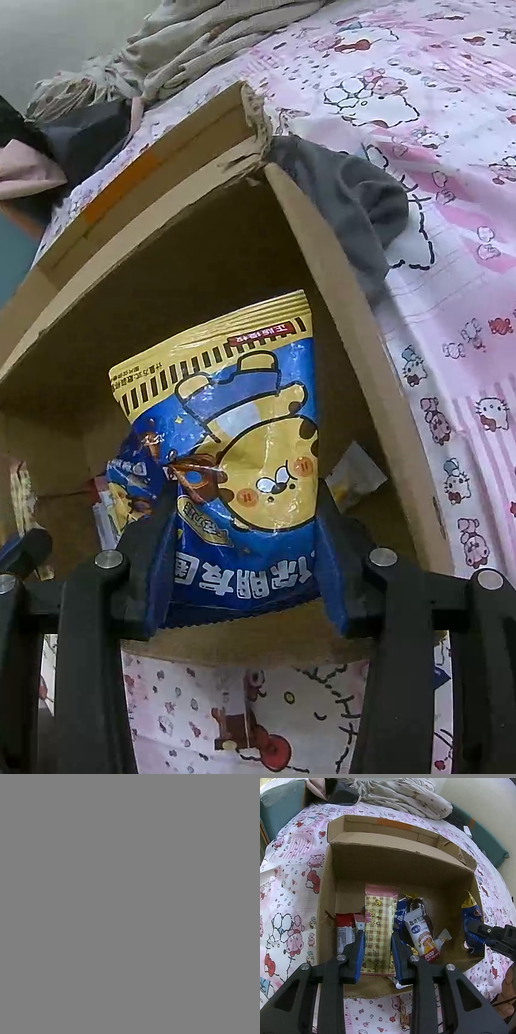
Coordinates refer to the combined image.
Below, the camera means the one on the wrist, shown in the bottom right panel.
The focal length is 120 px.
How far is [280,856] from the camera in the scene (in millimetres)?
230

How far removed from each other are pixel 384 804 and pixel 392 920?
2.743 ft

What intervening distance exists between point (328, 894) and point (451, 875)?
229mm

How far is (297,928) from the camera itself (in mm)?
181

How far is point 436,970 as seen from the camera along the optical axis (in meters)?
0.071

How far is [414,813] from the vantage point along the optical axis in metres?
0.675

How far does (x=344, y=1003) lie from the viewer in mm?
149

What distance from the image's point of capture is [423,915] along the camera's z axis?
220 millimetres

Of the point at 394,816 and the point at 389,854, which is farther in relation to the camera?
the point at 394,816

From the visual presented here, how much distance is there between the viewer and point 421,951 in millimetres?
192

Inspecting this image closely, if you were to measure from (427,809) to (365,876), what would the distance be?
90.1 centimetres

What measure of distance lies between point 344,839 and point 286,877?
198 mm

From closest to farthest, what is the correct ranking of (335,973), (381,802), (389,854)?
(335,973) → (389,854) → (381,802)

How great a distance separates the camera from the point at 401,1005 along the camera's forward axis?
174 mm

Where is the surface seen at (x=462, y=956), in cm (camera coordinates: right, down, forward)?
(17.1, 11.2, 21.9)

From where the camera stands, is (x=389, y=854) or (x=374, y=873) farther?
(x=374, y=873)

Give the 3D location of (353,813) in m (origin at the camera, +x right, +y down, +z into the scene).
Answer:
(-0.159, -0.456, 0.455)
